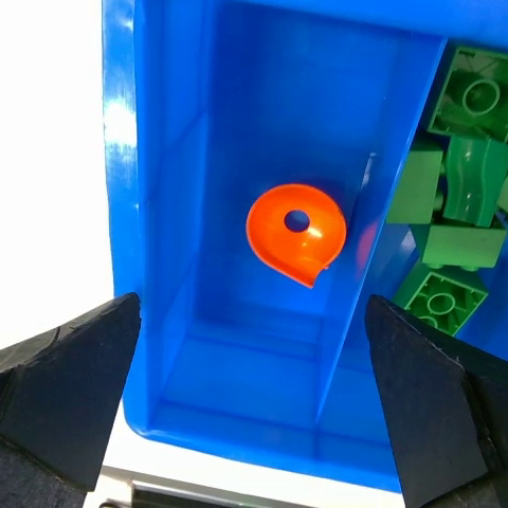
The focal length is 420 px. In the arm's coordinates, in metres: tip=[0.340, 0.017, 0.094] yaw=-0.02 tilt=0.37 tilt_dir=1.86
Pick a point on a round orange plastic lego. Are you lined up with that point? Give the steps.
Round orange plastic lego: at (296, 233)
Where the gripper would land: (271, 225)
Offset right in the image ≈ 0.013 m
Offset up in the image ≈ -0.006 m
Image right, in the arm's axes = (cos(yaw), sin(yaw)) = (cos(-0.02), sin(-0.02)) = (1.000, -0.020)
Image up, in the arm's axes = (-sin(yaw), cos(yaw)) = (0.020, 1.000)
Move = offset right * image right + offset up * image up = 0.013 * (1.000, -0.020) + (-0.006) * (0.020, 1.000) = (0.013, -0.006) m
Goal = tip + move = (0.340, 0.017) + (0.013, -0.006) = (0.353, 0.011) m
Distance to move = sqrt(0.013^2 + (-0.006)^2) = 0.014 m
Lined up (within 0.02 m)? 0.014 < 0.02, so yes
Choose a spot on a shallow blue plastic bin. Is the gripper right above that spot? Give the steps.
Shallow blue plastic bin: at (120, 158)
Where the gripper would land: (271, 225)
Offset right in the image ≈ -0.038 m
Offset up in the image ≈ 0.052 m
Image right, in the arm's axes = (cos(yaw), sin(yaw)) = (cos(-0.02), sin(-0.02)) = (1.000, -0.020)
Image up, in the arm's axes = (-sin(yaw), cos(yaw)) = (0.020, 1.000)
Move = offset right * image right + offset up * image up = -0.038 * (1.000, -0.020) + 0.052 * (0.020, 1.000) = (-0.037, 0.053) m
Goal = tip + move = (0.340, 0.017) + (-0.037, 0.053) = (0.303, 0.070) m
Distance to move = sqrt((-0.037)^2 + 0.053^2) = 0.065 m
Lined up (within 0.02 m)? 0.065 >= 0.02, so no
